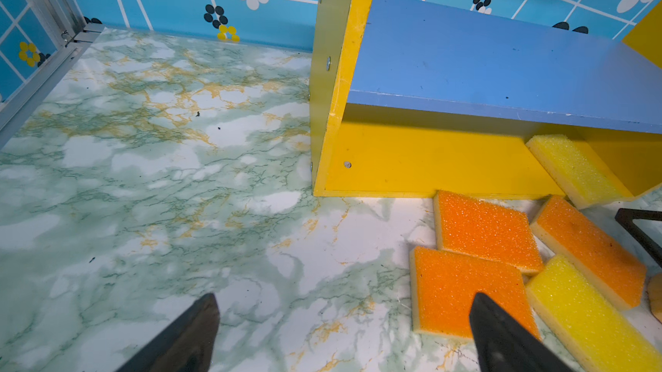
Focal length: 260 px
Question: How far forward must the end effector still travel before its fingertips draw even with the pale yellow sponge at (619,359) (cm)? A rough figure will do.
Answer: 7 cm

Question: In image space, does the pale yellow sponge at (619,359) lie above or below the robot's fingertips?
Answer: below

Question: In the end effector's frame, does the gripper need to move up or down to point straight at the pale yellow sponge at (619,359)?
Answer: down

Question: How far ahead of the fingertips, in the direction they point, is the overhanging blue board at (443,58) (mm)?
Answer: 214 mm

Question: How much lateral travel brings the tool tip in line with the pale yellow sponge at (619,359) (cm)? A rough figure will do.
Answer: right by 26 cm

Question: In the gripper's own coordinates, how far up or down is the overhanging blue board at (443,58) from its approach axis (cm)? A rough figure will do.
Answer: up by 6 cm

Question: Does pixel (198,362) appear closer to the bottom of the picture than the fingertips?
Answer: yes

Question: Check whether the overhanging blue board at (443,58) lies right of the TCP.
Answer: yes

